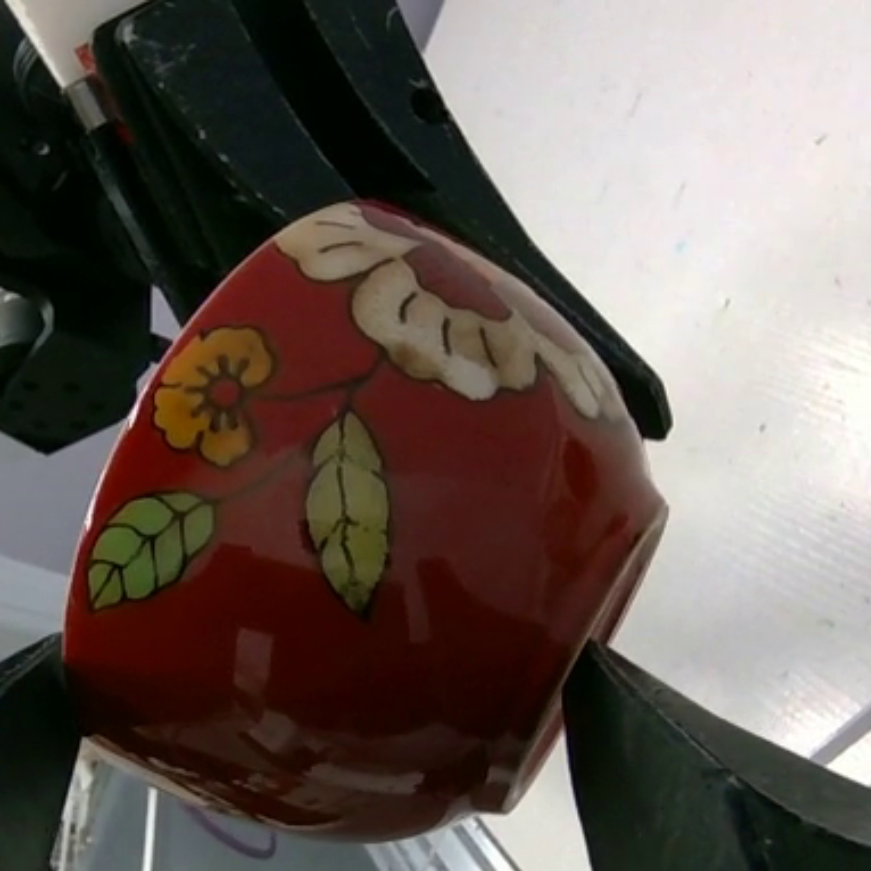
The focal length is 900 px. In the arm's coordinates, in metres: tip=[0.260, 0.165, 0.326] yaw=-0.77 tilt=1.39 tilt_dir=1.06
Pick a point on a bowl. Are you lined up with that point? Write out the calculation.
Bowl: pixel (374, 510)
Spot straight below the gripper: right of the image
Error right in the image ≈ 0.038 m, after correcting for the viewing angle (in raw pixels, the point is left of the landing spot)
Error up in the image ≈ 0.008 m
Image right, in the arm's axes = (cos(yaw), sin(yaw)) = (cos(-0.77), sin(-0.77)) = (0.718, -0.696)
Image up, in the arm's axes = (-sin(yaw), cos(yaw)) = (0.696, 0.718)
Move = error right * image right + error up * image up = 0.038 * (0.718, -0.696) + 0.008 * (0.696, 0.718) = (0.033, -0.021) m
Goal = tip + move = (0.260, 0.165) + (0.033, -0.021) = (0.293, 0.144) m
Distance to move = sqrt(0.033^2 + (-0.021)^2) = 0.039 m
Lined up (within 0.02 m)? 0.039 >= 0.02, so no
